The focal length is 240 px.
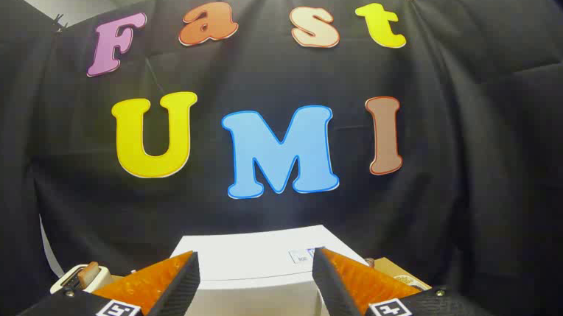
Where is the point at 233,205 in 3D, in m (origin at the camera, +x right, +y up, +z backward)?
(-0.144, -0.166, -0.706)

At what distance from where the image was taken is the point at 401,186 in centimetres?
79.3

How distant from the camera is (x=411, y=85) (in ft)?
2.623

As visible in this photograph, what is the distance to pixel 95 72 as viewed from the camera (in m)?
0.665

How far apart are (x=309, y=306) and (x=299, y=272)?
3.58 inches

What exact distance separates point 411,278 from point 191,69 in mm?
1078

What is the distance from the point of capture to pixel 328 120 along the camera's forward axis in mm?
747

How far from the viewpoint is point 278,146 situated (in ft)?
2.374

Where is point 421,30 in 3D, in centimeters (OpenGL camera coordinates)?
(65.4, 65.4, -81.2)

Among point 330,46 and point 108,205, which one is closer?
point 108,205

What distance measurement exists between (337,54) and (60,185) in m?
1.168

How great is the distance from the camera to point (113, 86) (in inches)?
26.55

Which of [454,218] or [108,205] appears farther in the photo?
[454,218]

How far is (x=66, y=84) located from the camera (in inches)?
25.07

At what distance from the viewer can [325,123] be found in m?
0.745

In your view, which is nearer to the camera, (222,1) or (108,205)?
(108,205)

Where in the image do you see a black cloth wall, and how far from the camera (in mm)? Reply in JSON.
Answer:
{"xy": [251, 104], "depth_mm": 722}

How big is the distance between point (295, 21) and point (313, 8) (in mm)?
128
